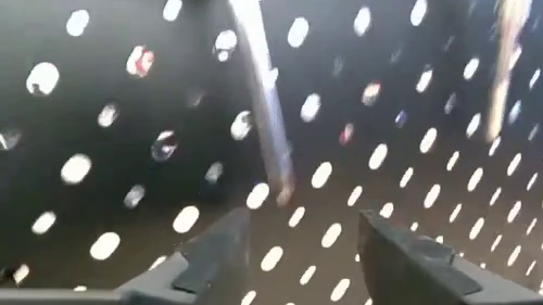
The gap between the jaw tips and the metal shaft at (259, 97) is about 42 mm.
